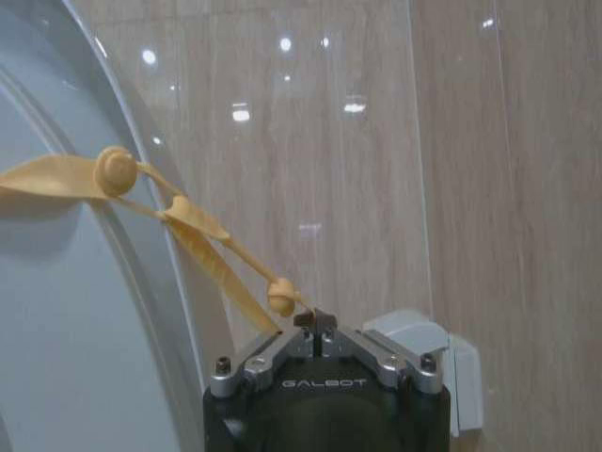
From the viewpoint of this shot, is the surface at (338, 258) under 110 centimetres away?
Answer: Yes
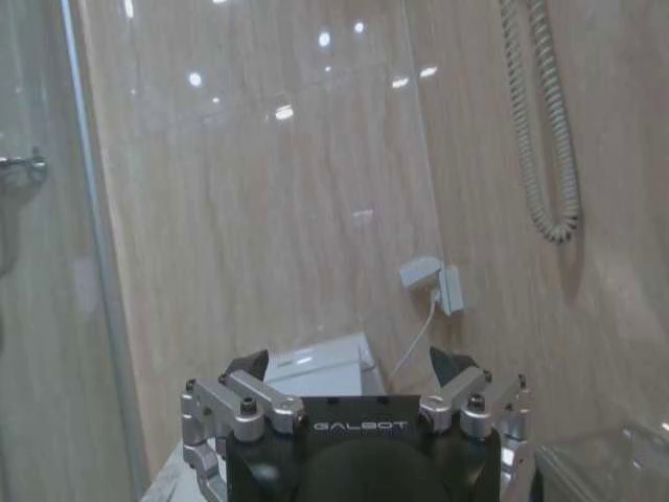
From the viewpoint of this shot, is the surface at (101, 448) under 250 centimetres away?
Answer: Yes
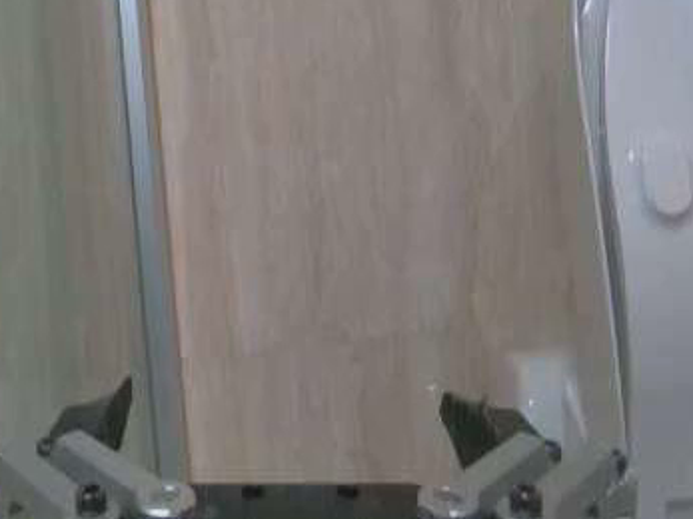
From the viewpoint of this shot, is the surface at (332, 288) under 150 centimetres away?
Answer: Yes
